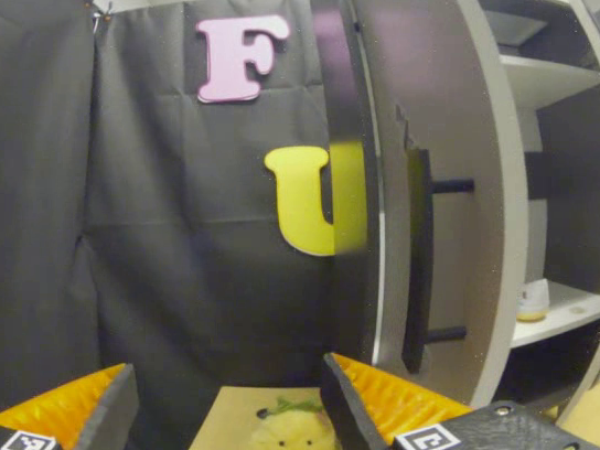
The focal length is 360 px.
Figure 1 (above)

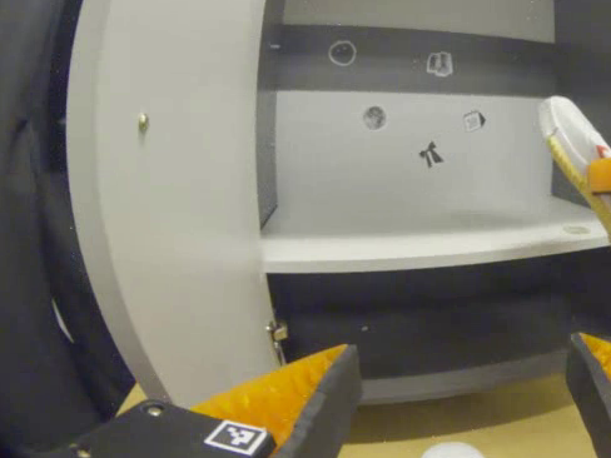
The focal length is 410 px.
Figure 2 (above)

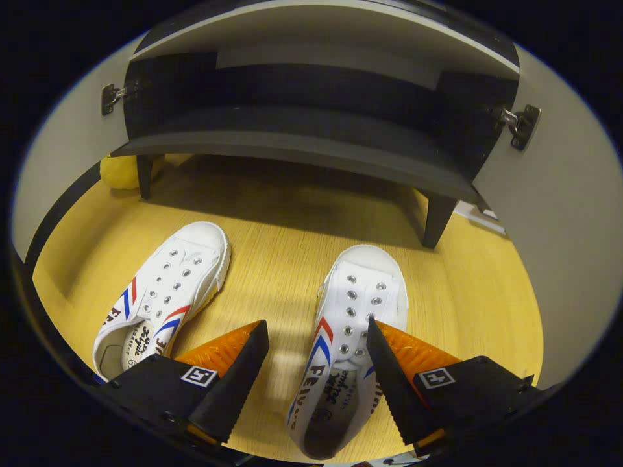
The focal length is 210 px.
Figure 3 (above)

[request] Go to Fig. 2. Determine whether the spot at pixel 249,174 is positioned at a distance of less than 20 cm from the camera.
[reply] No.
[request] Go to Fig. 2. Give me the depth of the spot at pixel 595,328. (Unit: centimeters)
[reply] 50.1
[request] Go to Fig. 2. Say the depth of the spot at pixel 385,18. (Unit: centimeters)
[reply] 51.6
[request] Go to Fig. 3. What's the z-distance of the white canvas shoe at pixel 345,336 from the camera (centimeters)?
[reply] 13.6
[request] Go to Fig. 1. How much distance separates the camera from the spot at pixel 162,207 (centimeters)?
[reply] 97.0
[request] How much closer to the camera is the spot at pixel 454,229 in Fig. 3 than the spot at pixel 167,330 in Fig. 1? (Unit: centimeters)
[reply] 67.4
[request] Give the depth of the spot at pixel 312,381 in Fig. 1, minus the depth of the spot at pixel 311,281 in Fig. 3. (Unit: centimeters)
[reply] 79.3
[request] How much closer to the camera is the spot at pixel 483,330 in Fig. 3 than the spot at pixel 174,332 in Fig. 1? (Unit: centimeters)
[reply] 81.3
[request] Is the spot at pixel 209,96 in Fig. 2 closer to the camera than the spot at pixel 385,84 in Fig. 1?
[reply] Yes.
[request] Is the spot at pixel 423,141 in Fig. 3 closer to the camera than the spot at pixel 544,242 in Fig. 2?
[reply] Yes.
